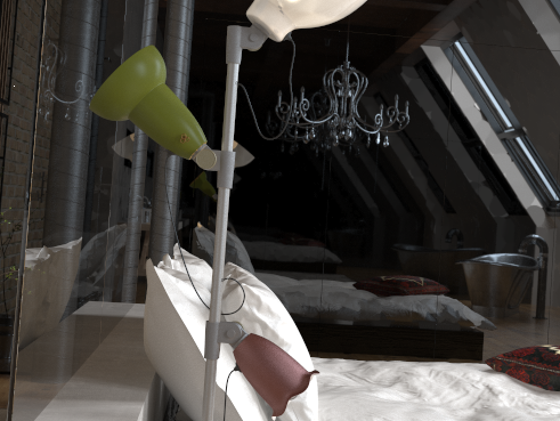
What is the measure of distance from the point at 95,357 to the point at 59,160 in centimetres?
99

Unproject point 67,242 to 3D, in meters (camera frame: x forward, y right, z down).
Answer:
(2.43, -0.50, 0.07)

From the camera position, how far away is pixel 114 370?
2839mm

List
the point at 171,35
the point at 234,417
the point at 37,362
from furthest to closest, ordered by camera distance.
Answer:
the point at 171,35 > the point at 234,417 > the point at 37,362

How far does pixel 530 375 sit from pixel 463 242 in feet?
6.84

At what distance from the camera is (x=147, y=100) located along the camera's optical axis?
2.01 m

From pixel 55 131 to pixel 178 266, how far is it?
131 cm

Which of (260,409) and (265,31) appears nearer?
(265,31)

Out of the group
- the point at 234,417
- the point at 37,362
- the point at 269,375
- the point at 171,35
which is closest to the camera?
the point at 269,375

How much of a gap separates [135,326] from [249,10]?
205 cm

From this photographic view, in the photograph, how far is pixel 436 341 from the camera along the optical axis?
5.71 m

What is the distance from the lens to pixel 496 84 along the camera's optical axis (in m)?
5.72

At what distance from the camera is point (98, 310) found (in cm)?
321

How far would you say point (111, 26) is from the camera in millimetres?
2950

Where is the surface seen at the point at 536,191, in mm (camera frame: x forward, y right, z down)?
(5742, 1478, -111)

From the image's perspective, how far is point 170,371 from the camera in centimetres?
257

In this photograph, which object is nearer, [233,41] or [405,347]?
[233,41]

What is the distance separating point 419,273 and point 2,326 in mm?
2287

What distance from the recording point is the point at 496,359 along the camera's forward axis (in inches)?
148

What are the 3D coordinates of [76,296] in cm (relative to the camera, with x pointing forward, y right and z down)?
(267, -52, 22)

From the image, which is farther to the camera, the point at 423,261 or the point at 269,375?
the point at 423,261

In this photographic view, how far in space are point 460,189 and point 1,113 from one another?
101 inches

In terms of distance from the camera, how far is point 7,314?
5.57 metres
